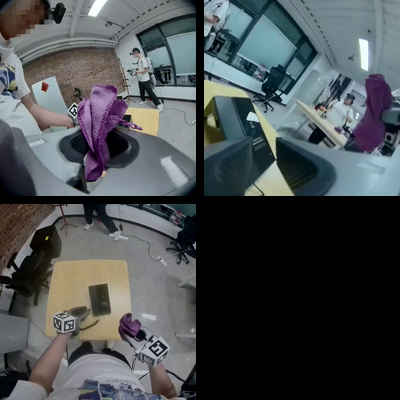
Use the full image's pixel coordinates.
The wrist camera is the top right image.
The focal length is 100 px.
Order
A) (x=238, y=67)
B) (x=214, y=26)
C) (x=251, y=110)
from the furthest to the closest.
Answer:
(x=238, y=67), (x=214, y=26), (x=251, y=110)

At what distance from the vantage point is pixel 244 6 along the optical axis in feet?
4.606

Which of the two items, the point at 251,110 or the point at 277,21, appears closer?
the point at 251,110

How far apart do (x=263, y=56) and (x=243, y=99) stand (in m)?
2.698

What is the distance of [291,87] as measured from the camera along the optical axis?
4.011m

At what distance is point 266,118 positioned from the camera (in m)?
1.999

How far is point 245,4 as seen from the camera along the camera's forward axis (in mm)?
1429

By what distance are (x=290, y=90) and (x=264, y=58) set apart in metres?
1.792

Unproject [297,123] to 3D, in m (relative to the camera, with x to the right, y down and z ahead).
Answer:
(-0.107, 0.785, 3.043)

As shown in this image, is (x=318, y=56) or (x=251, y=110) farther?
(x=318, y=56)

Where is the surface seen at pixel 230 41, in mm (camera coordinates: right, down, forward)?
(-1559, -1357, 1615)

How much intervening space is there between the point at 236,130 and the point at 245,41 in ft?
8.444

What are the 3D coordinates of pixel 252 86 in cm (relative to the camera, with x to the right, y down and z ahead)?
(-141.7, -32.9, 256.5)

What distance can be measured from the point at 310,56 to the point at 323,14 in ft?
5.791

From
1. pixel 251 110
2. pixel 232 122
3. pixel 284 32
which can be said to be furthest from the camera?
pixel 284 32

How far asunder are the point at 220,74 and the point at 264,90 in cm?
119.2

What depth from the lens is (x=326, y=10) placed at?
194.9cm

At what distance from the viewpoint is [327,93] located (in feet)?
17.051

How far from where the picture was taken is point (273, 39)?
7.899ft

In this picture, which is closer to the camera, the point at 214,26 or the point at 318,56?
the point at 214,26

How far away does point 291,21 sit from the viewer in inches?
98.69

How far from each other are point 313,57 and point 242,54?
2753 millimetres

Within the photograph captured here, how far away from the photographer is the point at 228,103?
0.559 feet
